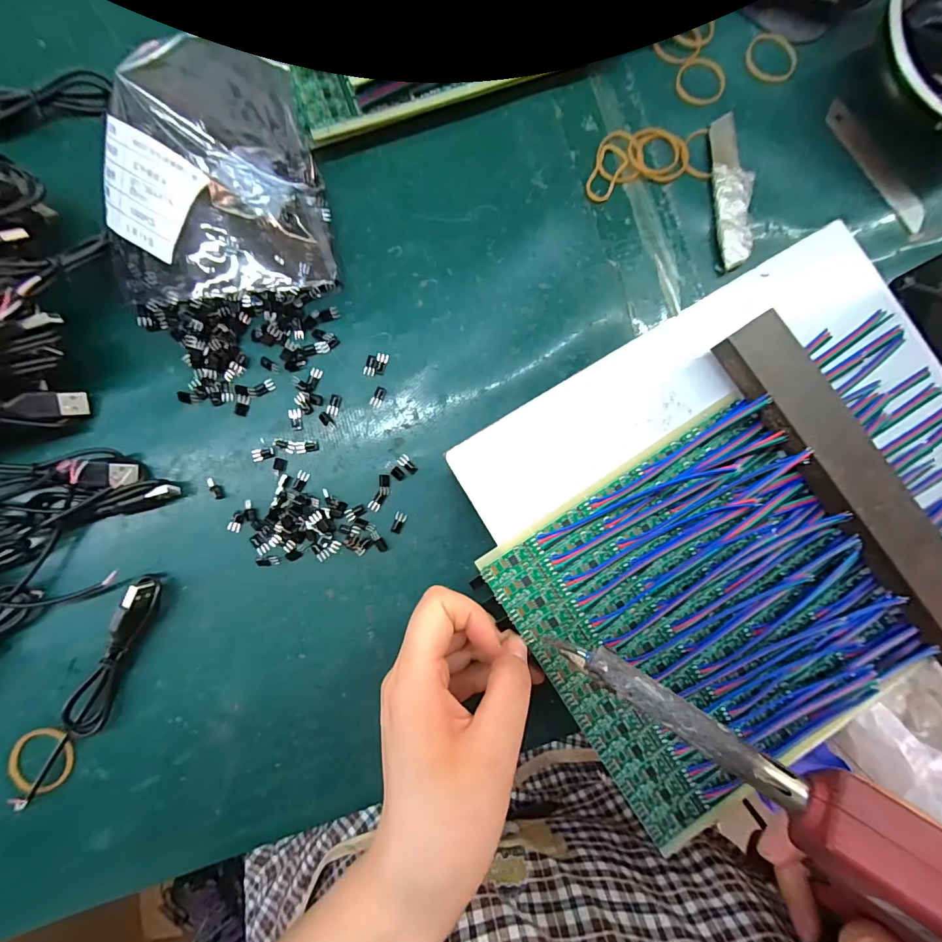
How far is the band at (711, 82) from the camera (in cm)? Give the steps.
Edges: (674, 82), (726, 82)
Physical size ≈ 3.3 cm
Size in the image = 726 - 674 = 52 px
Focal length ≈ 430 px
Distance = focal length × physical size / size in the image = 430 × 3.3 / 52 = 27.3 cm
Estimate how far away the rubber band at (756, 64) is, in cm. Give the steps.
Edges: (744, 58), (797, 58)
Physical size ≈ 3.5 cm
Size in the image = 797 - 744 = 53 px
Distance = focal length × physical size / size in the image = 430 × 3.5 / 53 = 28.4 cm
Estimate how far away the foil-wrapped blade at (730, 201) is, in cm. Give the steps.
Edges: (726, 113), (738, 268)
Physical size ≈ 9.6 cm
Size in the image = √((738 - 726)² + (268 - 113)²) = 155 px
Distance = focal length × physical size / size in the image = 430 × 9.6 / 155 = 26.6 cm
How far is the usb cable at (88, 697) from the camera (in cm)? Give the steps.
Edges: (164, 590), (9, 805)
Physical size ≈ 14.1 cm
Size in the image = √((164 - 9)² + (805 - 590)²) = 265 px
Distance = focal length × physical size / size in the image = 430 × 14.1 / 265 = 22.9 cm
